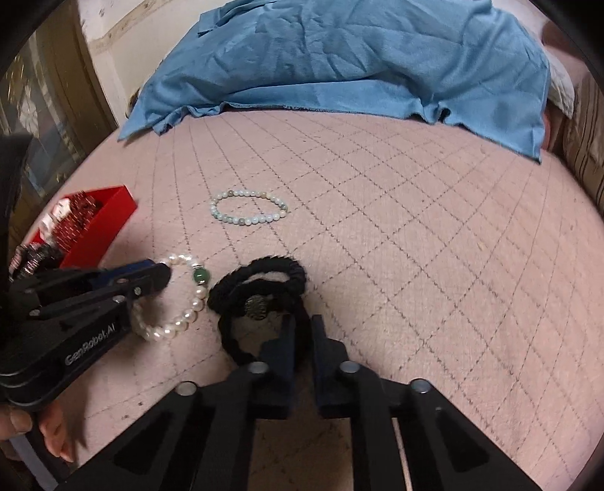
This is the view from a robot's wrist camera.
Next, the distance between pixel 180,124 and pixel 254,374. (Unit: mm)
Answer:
533
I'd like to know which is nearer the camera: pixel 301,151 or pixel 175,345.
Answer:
pixel 175,345
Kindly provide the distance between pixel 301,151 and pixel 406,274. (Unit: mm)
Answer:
178
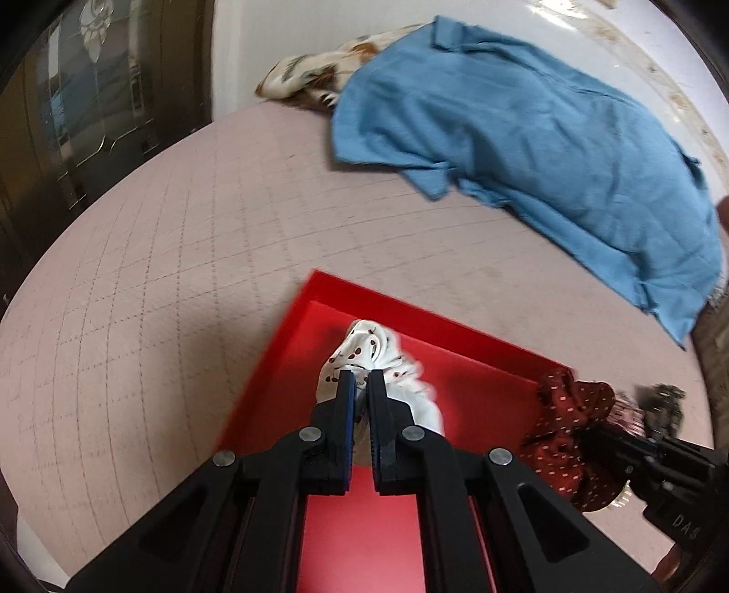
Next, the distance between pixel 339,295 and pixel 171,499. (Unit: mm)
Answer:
165
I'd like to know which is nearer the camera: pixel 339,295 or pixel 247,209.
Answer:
pixel 339,295
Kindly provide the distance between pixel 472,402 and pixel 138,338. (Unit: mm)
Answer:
261
